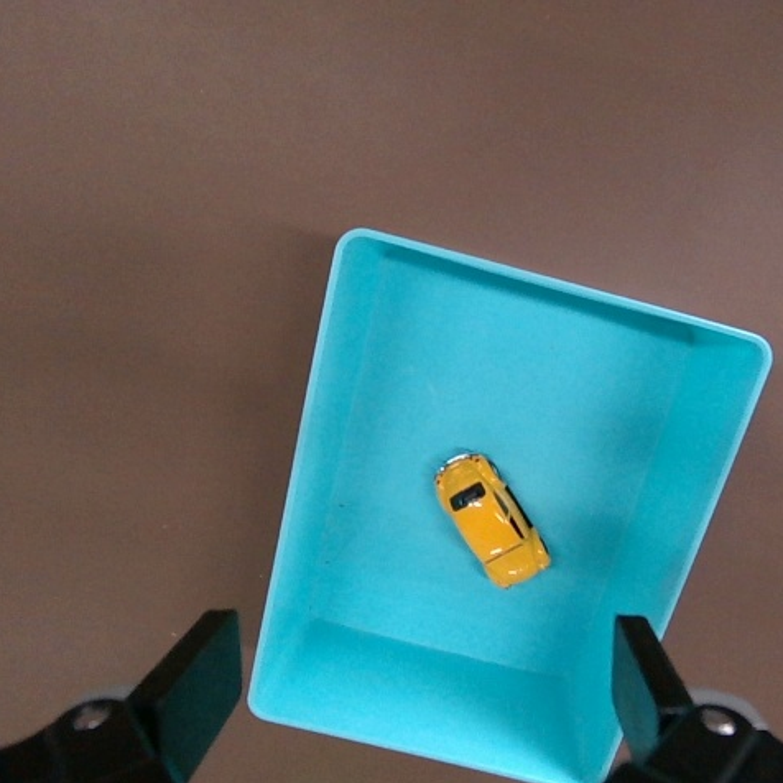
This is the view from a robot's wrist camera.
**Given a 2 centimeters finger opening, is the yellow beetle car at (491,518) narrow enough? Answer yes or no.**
no

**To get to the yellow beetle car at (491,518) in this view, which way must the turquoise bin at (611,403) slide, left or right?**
left

